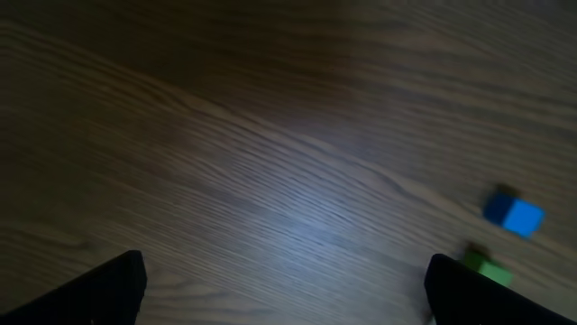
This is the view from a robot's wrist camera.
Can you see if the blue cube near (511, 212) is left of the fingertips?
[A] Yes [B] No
[B] No
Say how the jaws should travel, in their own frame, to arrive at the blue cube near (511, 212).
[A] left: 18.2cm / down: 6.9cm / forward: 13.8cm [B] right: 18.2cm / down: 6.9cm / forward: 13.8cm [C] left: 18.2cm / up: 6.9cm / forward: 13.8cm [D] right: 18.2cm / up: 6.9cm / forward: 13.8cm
[B] right: 18.2cm / down: 6.9cm / forward: 13.8cm
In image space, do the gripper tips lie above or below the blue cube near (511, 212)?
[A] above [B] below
[B] below
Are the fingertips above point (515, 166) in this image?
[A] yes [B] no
[B] no
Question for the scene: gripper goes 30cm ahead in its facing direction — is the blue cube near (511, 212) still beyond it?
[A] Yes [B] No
[B] No
